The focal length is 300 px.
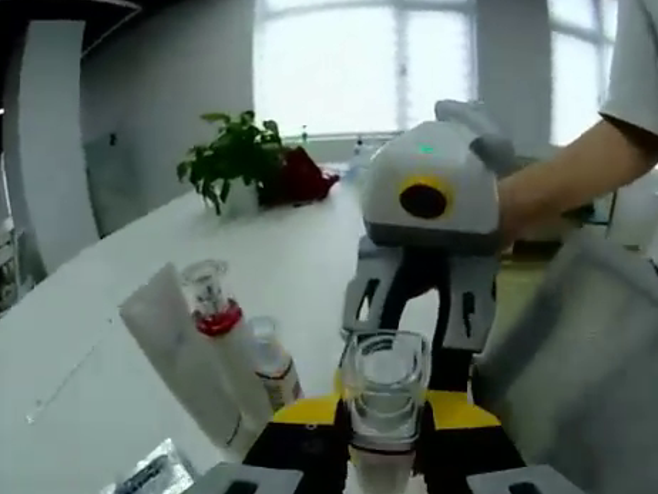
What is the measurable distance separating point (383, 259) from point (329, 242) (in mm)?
508

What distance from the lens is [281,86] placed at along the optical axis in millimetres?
2242

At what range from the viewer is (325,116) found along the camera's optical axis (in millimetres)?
2290

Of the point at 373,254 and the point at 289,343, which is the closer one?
the point at 373,254

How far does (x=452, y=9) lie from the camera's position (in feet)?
5.611

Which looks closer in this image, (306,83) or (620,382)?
(620,382)

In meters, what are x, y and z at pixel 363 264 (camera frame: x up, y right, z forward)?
(-0.010, 0.021, 0.185)

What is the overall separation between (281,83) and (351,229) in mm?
2036

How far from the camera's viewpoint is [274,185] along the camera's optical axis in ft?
3.427

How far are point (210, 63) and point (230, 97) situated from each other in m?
0.430

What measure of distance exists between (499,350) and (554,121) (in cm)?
257.8

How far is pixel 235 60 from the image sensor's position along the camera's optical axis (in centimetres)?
217.9

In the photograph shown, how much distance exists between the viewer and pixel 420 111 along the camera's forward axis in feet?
6.995

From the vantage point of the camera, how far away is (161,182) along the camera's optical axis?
2730 mm

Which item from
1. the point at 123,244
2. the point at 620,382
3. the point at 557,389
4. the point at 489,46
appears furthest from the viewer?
the point at 489,46

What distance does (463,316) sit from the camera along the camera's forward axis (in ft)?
0.485

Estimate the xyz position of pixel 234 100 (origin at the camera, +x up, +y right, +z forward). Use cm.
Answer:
(125.8, -86.5, 231.9)

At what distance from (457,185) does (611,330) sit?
0.576 feet

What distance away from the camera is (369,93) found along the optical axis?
2153 millimetres

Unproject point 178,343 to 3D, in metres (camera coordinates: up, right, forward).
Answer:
(-0.063, -0.106, 0.182)

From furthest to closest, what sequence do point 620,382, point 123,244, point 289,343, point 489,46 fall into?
point 489,46
point 123,244
point 289,343
point 620,382

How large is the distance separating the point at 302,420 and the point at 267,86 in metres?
2.648

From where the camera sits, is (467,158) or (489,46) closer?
(467,158)
